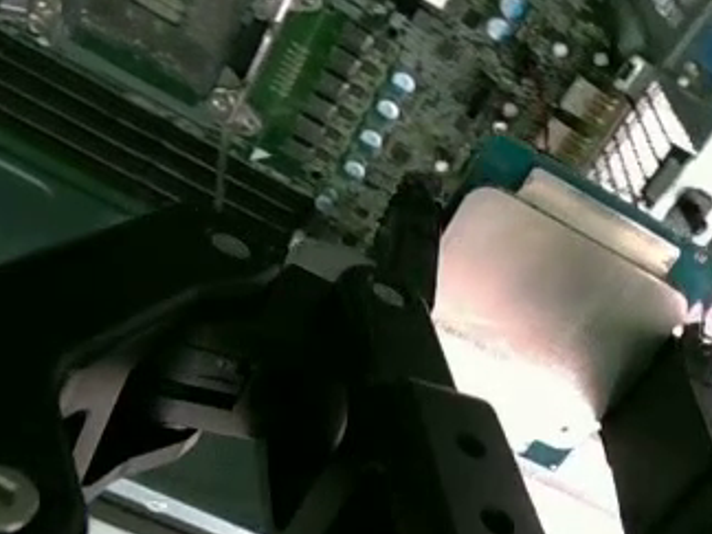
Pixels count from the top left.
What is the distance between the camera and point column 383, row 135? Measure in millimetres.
359
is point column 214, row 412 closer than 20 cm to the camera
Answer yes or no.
yes
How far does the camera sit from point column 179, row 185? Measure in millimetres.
380
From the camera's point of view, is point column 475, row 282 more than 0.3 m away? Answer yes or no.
no
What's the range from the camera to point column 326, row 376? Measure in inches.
4.1
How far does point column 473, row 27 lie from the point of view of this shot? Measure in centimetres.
33.5
